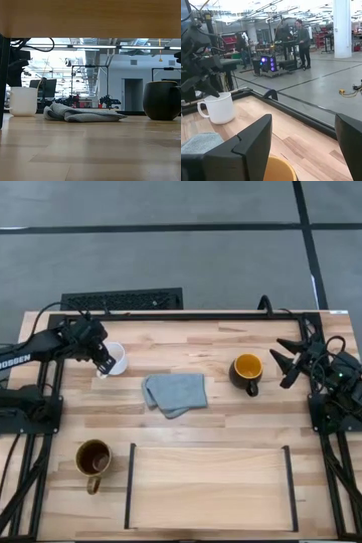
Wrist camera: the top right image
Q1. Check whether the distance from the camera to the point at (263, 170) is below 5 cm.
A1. No.

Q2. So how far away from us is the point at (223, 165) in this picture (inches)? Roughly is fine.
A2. ~2 in.

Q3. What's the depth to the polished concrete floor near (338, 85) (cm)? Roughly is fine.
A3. ~349 cm.

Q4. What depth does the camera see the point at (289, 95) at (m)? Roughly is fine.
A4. ~3.43 m.

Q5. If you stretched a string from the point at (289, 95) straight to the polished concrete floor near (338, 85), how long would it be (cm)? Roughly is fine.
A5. ~111 cm.

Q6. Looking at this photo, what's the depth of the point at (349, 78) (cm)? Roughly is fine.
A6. ~387 cm.

